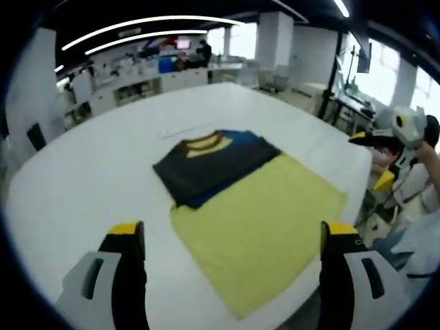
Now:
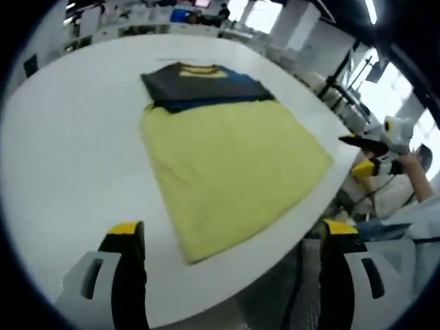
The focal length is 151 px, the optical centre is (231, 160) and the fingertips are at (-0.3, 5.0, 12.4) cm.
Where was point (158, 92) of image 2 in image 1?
[176, 191]
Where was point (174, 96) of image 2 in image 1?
[192, 192]
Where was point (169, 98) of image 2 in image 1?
[189, 196]
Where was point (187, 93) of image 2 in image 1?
[202, 183]
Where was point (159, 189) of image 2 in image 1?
[205, 278]
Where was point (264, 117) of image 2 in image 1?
[275, 179]
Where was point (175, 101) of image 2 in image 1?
[194, 197]
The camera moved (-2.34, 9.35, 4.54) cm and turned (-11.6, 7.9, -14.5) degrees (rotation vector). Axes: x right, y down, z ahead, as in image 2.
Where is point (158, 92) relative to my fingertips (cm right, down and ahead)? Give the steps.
In image 1: (176, 191)
Lens distortion: too large to triangulate
Depth: about 24.4 cm
Right of the camera: about -14.0 cm
Down from the camera: about -13.0 cm
From the fingertips = (right, down, depth) - fingertips = (-14.0, -13.0, 24.4) - (-0.3, 5.0, 12.4) = (-13.7, -18.0, 12.0) cm
Between the fingers? no
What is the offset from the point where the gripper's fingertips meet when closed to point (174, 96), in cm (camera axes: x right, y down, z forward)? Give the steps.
In image 1: (192, 192)
Lens distortion: too large to triangulate
Depth: about 24.7 cm
Right of the camera: about -10.5 cm
Down from the camera: about -11.7 cm
From the fingertips = (right, down, depth) - fingertips = (-10.5, -11.7, 24.7) - (-0.3, 5.0, 12.4) = (-10.2, -16.7, 12.3) cm
Between the fingers? no
